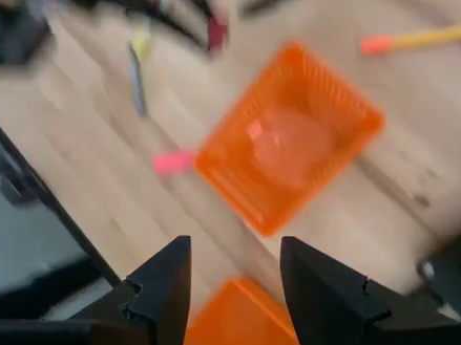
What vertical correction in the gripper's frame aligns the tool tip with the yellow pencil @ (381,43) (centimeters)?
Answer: 7.5 up
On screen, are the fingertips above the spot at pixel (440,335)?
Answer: yes
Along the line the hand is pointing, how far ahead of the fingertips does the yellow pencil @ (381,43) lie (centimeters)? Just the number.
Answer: 25.2
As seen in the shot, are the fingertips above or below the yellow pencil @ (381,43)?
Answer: below
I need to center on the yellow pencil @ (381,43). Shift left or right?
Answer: right
